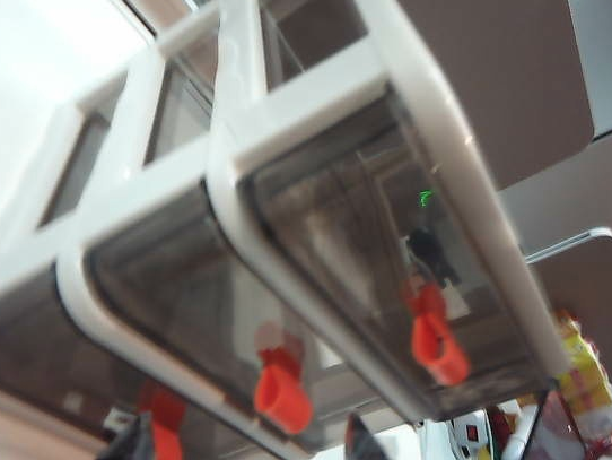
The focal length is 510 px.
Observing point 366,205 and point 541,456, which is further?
point 541,456

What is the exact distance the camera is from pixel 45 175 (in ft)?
0.681

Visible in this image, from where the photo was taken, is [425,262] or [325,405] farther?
[325,405]

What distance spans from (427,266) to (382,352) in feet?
0.112

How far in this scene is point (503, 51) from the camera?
0.551 meters

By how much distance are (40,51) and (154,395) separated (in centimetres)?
19.5

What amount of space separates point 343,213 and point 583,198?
1.094m

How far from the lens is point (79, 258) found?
0.135m

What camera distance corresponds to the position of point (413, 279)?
140 mm

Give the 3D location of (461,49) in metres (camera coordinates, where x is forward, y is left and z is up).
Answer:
(0.544, -0.164, 0.191)

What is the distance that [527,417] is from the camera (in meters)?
0.798

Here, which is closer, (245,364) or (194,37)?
(245,364)

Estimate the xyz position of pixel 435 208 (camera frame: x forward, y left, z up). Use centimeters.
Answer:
(12.0, -3.0, 0.5)

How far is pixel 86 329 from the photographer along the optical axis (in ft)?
0.440

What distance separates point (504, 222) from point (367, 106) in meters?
0.042

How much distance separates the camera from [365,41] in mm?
126

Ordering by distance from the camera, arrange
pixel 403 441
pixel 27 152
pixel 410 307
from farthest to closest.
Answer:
pixel 403 441 > pixel 27 152 > pixel 410 307

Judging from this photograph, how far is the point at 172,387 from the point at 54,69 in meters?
0.194

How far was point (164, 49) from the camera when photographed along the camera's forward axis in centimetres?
23.1

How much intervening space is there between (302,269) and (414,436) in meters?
0.449

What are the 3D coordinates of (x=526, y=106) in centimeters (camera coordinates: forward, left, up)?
(60.5, -25.8, 14.4)

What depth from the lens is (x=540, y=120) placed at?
622 millimetres

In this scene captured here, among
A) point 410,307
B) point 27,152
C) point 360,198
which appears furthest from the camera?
point 27,152
